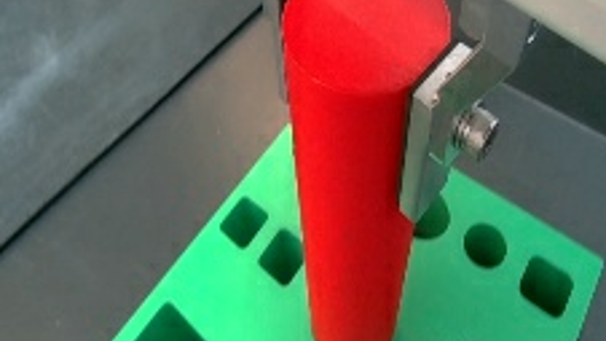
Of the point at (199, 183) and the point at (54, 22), the point at (199, 183) is lower.
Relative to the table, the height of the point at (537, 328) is 4.9cm.
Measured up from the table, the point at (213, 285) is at 4.8cm.
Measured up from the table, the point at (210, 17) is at 1.9cm.
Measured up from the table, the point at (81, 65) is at 4.7cm.
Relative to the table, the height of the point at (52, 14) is 7.7cm.
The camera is 28.1cm above the table.
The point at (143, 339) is 4.4cm above the table.
